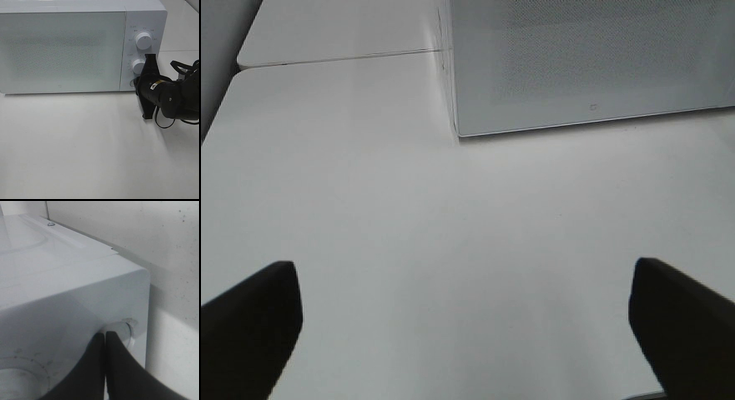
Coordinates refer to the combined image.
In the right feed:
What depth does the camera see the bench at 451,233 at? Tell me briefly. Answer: The estimated depth of the bench at 451,233 from the camera is 42 centimeters.
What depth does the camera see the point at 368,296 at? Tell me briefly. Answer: The estimated depth of the point at 368,296 from the camera is 38 centimeters.
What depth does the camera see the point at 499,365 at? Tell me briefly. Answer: The estimated depth of the point at 499,365 from the camera is 34 centimeters.
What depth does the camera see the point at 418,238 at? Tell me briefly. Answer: The estimated depth of the point at 418,238 from the camera is 42 centimeters.
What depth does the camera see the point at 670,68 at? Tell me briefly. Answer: The estimated depth of the point at 670,68 from the camera is 44 centimeters.
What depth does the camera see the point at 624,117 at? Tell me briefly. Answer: The estimated depth of the point at 624,117 from the camera is 49 centimeters.
